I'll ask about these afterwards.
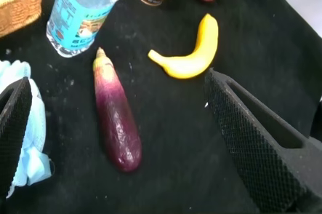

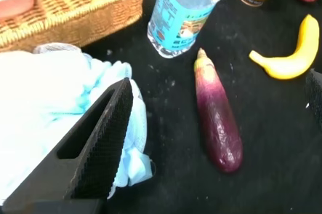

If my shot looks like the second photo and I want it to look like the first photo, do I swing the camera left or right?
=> right
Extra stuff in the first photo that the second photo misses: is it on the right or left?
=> right
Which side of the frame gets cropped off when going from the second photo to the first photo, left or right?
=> left
